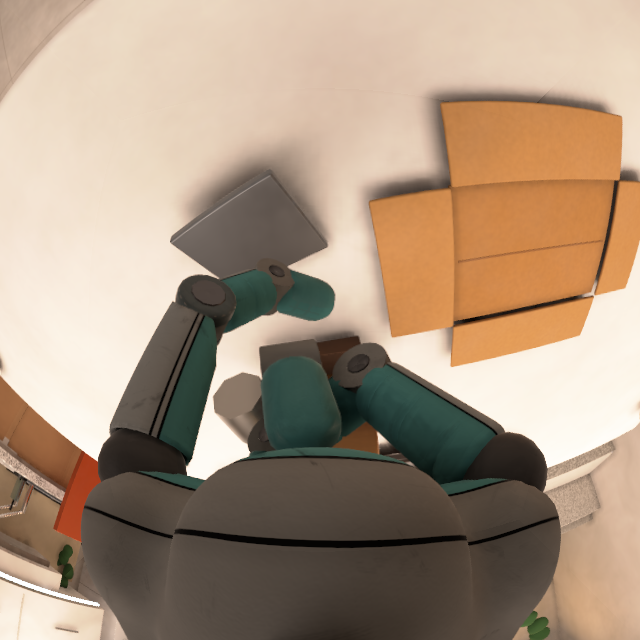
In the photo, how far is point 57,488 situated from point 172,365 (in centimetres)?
219.2

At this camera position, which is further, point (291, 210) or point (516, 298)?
point (516, 298)

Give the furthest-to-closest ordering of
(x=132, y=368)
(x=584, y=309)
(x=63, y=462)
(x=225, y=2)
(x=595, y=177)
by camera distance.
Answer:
1. (x=63, y=462)
2. (x=132, y=368)
3. (x=584, y=309)
4. (x=595, y=177)
5. (x=225, y=2)

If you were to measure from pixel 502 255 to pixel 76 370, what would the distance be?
0.59 meters

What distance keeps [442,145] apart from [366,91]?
0.07 metres

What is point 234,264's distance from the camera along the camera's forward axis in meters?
0.22

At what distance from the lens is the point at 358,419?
0.10 metres

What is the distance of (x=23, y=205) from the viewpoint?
0.609 feet

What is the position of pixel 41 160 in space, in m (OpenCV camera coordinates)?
(-0.265, -0.152, 0.160)

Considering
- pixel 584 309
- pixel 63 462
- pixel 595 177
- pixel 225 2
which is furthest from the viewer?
pixel 63 462

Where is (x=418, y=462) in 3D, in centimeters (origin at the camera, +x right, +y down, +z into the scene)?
(2.6, 3.8, 6.9)

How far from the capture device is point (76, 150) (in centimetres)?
16.3

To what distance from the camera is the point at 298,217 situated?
0.627ft

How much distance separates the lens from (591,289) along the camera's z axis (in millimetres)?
223

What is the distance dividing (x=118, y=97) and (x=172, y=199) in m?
0.10

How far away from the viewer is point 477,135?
0.15 m

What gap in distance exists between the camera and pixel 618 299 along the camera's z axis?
0.24 meters

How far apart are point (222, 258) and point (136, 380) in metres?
0.16

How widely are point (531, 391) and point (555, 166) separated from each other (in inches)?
13.09

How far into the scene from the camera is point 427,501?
2.8cm

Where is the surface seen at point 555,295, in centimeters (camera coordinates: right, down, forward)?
(23.9, -2.5, 23.2)

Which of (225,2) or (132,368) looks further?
(132,368)

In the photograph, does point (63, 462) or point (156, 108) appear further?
point (63, 462)
